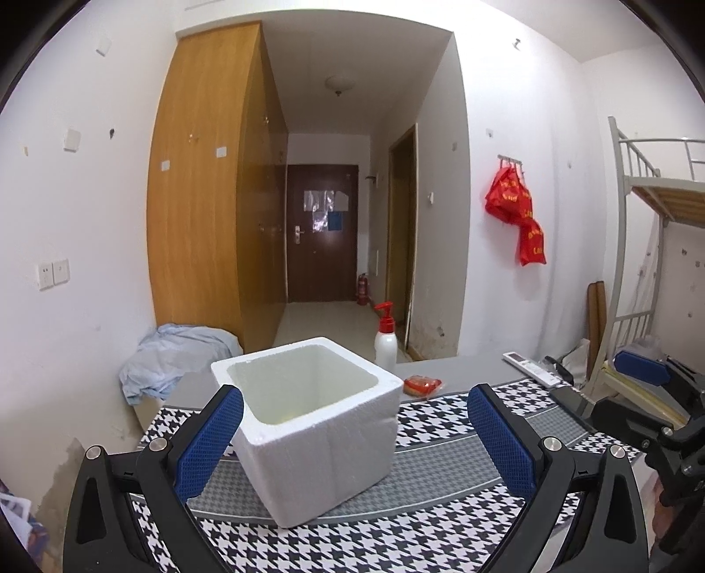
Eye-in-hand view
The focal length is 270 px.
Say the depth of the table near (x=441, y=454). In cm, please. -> I'd say 36.6 cm.
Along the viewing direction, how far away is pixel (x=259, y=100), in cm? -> Approximately 141.1 cm.
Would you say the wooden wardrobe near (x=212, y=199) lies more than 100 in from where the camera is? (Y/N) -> N
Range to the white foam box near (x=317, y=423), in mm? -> Around 222 mm.
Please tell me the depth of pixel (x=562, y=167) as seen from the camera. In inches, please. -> 53.2 in, roughly.
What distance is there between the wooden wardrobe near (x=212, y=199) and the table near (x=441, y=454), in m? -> Around 1.488 m.
